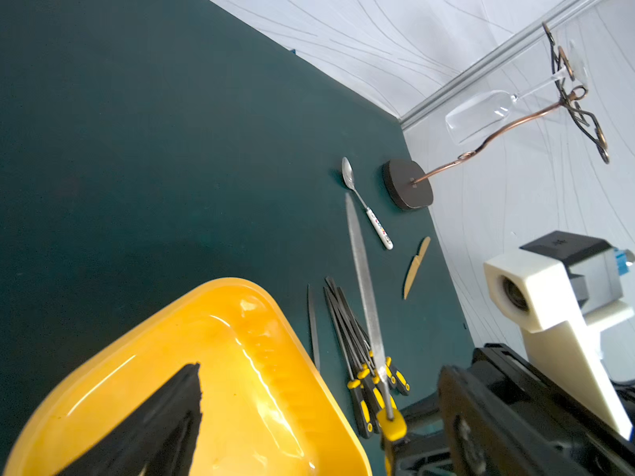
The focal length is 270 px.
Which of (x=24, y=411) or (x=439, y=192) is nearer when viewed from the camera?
(x=24, y=411)

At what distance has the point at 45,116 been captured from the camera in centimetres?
21.3

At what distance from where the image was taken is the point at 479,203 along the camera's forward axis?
0.645 m

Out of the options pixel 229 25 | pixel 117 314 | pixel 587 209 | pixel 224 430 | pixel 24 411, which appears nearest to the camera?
pixel 24 411

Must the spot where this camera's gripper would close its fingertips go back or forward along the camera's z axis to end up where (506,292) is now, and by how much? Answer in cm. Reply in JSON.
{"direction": "forward", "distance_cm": 4.0}

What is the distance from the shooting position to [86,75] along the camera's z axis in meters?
0.243

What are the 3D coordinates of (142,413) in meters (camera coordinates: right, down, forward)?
(-0.046, 0.043, 0.073)

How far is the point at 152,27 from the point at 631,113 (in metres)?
0.800

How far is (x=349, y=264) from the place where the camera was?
1.347 ft

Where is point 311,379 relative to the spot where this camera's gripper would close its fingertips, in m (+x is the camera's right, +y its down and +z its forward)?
(-0.008, 0.069, 0.144)

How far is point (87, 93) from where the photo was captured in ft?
0.781

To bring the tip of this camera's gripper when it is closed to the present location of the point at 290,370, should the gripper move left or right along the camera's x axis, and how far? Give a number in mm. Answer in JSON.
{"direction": "left", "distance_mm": 28}

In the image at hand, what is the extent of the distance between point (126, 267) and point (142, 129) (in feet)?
0.421

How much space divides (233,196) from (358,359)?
0.812ft

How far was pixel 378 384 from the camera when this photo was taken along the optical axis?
1.094ft

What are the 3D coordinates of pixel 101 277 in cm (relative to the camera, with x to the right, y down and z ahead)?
(-16.3, 2.8, 20.7)

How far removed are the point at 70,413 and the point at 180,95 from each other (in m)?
0.283

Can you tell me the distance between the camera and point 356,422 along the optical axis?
32.5 cm

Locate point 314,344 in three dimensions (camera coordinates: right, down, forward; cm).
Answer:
(-0.3, 11.7, 31.6)

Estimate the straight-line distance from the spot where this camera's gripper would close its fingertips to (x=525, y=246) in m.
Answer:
0.129

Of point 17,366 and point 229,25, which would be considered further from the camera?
point 229,25

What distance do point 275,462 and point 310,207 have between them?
0.276 metres

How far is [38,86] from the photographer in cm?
21.6

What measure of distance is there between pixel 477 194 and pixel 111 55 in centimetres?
71.4

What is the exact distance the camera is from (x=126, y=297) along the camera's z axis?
213mm

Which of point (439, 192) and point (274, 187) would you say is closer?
point (274, 187)

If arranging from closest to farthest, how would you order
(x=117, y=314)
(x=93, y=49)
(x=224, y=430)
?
(x=117, y=314) < (x=224, y=430) < (x=93, y=49)
